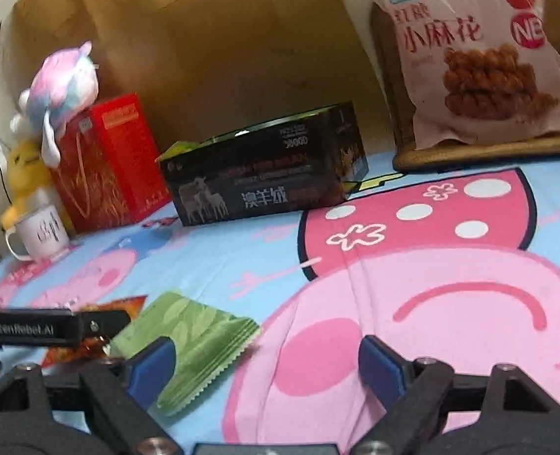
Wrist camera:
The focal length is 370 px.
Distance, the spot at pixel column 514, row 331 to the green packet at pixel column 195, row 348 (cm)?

Just about 15.0 centimetres.

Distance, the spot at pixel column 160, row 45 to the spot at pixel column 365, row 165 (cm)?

Just about 38.0 centimetres.

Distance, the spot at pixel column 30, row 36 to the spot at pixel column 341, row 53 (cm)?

Just about 64.6 centimetres.

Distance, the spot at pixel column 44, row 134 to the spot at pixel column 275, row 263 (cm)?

Just about 47.9 centimetres.

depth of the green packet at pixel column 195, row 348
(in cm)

Close to 16.9 centimetres.

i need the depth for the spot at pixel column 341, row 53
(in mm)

Looks like 452 millimetres.

